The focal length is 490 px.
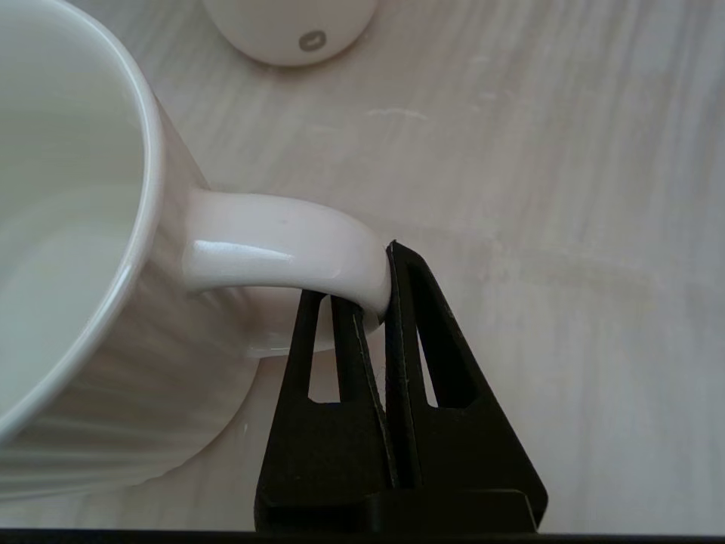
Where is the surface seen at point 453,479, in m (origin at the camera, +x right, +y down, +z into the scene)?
(0.013, 0.030, 0.071)

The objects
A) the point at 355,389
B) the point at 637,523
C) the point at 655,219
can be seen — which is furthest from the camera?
the point at 655,219

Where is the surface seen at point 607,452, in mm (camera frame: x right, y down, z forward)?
(70, 52, 142)

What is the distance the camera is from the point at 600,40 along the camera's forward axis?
19.1 centimetres

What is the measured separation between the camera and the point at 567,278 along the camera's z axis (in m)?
0.160

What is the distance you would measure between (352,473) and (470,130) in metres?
0.140

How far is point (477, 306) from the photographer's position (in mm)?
158

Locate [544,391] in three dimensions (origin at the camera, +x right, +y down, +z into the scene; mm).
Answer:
(54, 36, 148)

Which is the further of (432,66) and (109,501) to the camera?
(432,66)

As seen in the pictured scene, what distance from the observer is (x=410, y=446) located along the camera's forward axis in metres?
0.075

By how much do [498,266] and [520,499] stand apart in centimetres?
10.4

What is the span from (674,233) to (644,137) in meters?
0.037

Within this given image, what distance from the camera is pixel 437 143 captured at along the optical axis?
0.177 meters

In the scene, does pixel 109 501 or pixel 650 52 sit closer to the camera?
pixel 109 501

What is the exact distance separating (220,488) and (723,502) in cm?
14.0

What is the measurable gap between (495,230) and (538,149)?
0.117 ft

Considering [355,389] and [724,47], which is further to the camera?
[724,47]

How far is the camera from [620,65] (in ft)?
0.614

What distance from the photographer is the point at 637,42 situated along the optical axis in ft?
0.625

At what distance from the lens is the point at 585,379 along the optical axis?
0.149 m

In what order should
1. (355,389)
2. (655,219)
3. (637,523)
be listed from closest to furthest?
(355,389) < (637,523) < (655,219)

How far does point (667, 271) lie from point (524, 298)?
0.047m

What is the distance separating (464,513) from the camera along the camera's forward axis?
6.3 cm
